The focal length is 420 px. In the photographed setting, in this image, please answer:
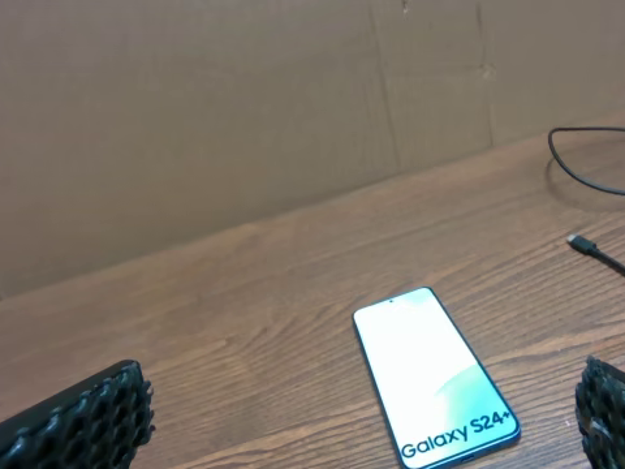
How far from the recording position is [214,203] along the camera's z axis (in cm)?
64.1

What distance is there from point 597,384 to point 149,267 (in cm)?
58.9

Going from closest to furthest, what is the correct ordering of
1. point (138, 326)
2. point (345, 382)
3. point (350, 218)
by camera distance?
1. point (345, 382)
2. point (138, 326)
3. point (350, 218)

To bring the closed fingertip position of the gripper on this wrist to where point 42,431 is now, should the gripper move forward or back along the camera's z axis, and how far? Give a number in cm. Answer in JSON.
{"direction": "back", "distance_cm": 2.9}

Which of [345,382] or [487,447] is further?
[345,382]

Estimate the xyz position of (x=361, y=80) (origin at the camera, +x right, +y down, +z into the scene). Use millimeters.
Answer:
(67, -209, 571)

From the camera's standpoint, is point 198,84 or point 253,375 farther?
point 198,84

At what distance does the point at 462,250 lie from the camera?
41.8cm

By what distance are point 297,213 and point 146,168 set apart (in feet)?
0.716

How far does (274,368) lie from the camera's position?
14.09 inches

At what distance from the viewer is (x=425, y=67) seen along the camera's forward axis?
56.7cm

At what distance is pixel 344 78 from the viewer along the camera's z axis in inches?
22.40

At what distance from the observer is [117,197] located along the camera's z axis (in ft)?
2.068

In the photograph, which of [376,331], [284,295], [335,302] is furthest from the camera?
[284,295]

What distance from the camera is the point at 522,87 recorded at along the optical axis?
0.589 metres

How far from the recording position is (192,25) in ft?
1.750

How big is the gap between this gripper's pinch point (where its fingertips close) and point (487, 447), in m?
0.191

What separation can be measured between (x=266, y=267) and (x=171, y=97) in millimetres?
263

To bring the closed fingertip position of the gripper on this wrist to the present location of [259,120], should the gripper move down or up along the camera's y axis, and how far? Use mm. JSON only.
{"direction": "up", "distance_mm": 190}

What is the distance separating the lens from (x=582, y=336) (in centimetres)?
28.5

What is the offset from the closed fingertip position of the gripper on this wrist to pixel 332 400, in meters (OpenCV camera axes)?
(0.007, 0.088, 0.214)

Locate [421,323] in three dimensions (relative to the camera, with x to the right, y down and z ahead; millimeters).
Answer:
(88, 72, 336)

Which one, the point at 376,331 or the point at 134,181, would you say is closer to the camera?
the point at 376,331

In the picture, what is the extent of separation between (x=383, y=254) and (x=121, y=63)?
0.404 metres

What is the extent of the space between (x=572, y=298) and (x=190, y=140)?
0.499 m

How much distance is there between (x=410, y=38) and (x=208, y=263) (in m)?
0.397

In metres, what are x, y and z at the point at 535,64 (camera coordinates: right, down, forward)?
(0.320, -0.244, 0.576)
